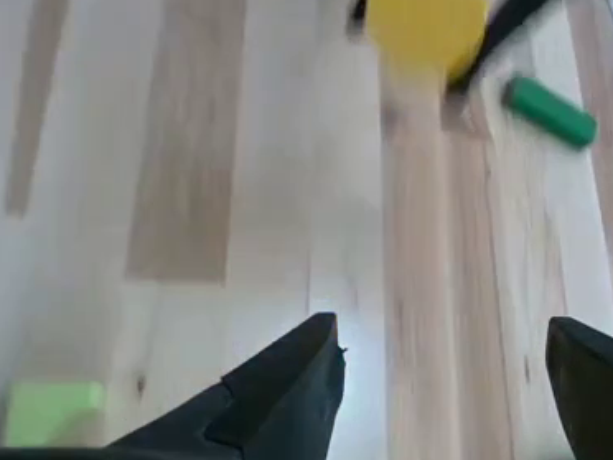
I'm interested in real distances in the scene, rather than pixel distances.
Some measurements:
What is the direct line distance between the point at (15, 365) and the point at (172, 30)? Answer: It comes to 19.0 cm.
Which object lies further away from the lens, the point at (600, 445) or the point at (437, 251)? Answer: The point at (437, 251) is further away.
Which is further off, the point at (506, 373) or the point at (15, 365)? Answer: Farther: the point at (506, 373)
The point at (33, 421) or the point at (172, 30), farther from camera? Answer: The point at (172, 30), by depth.
